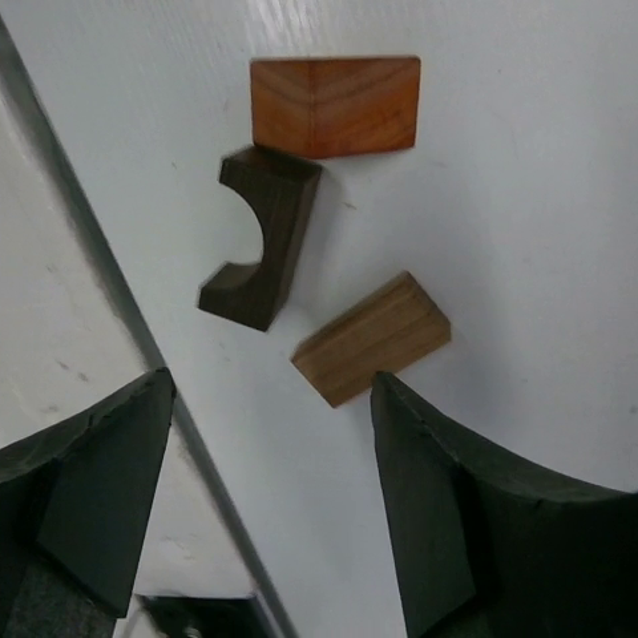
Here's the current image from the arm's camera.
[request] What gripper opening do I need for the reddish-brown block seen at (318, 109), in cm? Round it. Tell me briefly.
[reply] My estimate is 3 cm.
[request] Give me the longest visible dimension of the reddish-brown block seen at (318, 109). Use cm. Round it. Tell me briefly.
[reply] My estimate is 6 cm.
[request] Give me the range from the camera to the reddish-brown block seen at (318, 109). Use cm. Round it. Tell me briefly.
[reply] 16 cm, roughly.
